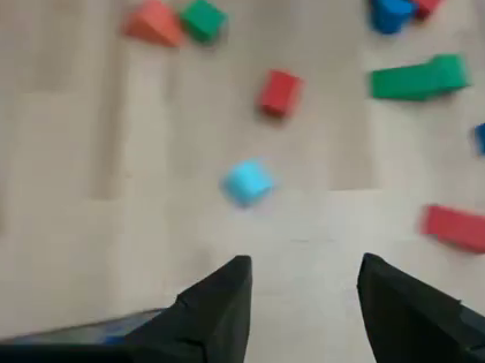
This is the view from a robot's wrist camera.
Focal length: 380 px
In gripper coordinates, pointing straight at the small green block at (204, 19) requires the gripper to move up.
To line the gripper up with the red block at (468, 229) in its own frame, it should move 159 mm to the right and 82 mm down.
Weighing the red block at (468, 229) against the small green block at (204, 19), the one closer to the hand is the red block.
